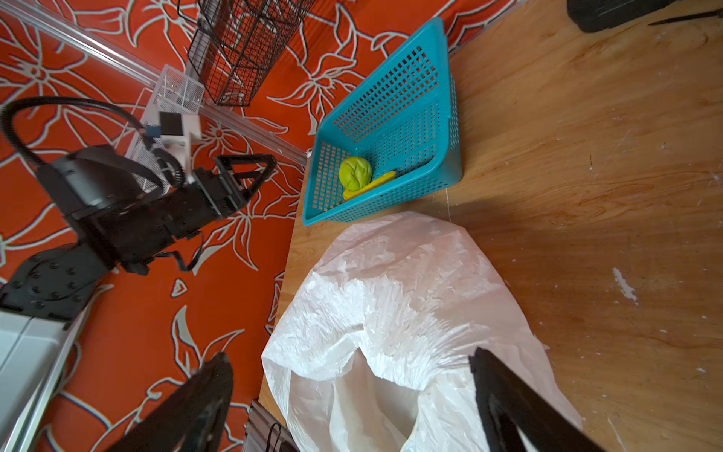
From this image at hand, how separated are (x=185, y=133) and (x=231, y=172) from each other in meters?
0.090

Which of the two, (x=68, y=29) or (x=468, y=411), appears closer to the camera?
(x=468, y=411)

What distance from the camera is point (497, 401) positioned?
3.11 inches

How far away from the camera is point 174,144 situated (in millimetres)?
334

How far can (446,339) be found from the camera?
0.191m

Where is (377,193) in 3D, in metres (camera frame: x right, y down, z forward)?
(0.035, -0.035, 0.373)

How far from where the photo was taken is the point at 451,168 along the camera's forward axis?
13.76 inches

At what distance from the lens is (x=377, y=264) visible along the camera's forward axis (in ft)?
0.979

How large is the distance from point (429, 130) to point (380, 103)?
0.414ft

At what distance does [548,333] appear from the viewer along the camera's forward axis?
0.259 metres

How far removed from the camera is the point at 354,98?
1.767 ft

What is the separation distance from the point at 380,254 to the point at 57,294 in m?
0.335

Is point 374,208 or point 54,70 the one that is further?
point 54,70

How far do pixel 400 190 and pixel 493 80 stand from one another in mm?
222

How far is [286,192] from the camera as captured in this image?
891 mm

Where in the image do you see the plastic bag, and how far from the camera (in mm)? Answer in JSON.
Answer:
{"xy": [391, 281], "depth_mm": 256}

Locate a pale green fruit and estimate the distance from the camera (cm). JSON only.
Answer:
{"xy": [354, 172], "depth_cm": 53.7}

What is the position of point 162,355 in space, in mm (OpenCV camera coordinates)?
(-455, 306, 603)

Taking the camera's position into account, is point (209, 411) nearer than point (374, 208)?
Yes
